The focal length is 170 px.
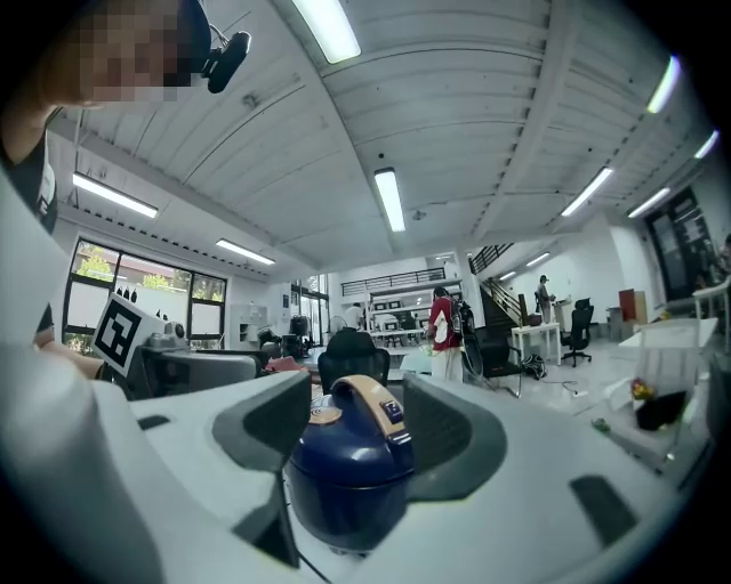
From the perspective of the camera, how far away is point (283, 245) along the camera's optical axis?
3.217 m

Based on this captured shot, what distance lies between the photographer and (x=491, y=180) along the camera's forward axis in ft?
5.819

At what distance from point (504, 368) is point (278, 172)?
11.571ft

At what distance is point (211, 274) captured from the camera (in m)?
3.505

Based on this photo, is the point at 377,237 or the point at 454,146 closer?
the point at 454,146

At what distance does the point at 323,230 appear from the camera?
115.78 inches

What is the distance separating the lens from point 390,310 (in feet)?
10.521

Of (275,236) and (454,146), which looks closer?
(454,146)

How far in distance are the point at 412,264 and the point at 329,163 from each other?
3706 millimetres

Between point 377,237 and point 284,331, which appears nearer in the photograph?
point 377,237

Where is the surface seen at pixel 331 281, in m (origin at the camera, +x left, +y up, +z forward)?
(0.741, 0.305, 5.068)

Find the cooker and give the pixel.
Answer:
(348, 469)

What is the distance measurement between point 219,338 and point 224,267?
5.889ft

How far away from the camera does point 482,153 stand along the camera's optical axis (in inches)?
54.79

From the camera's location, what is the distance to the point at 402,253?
376.4 centimetres

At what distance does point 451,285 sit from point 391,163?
2599 mm

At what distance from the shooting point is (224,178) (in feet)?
4.908

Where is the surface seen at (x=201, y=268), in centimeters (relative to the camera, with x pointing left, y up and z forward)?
(365.9, 54.1, 324.8)
